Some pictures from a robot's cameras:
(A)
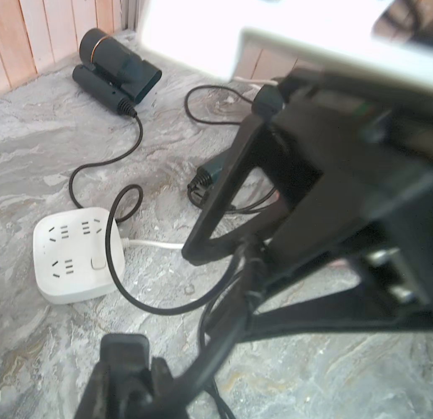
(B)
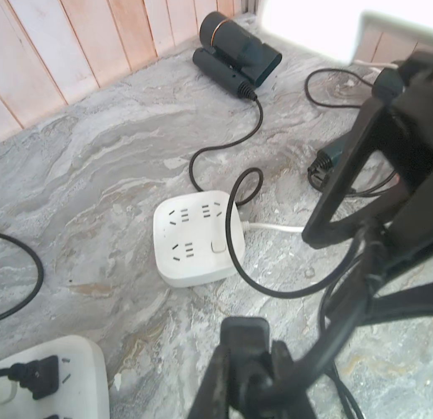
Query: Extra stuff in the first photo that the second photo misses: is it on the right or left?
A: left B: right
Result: B
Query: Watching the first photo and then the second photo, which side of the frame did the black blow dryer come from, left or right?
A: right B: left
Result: B
